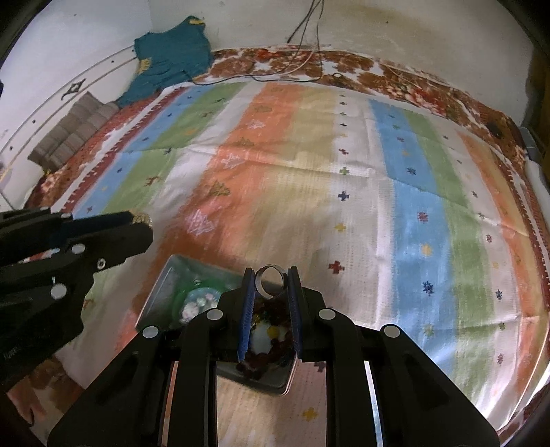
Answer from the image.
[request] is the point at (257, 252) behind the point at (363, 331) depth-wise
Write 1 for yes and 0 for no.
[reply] 1
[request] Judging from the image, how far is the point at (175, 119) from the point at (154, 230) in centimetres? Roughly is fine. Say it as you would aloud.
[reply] thirty-six centimetres
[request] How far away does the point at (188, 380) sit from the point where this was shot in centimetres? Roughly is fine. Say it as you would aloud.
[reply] five centimetres
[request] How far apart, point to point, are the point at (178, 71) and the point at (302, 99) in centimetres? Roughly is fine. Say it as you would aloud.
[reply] fifty-eight centimetres
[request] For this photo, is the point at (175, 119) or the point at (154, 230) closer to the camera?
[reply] the point at (154, 230)
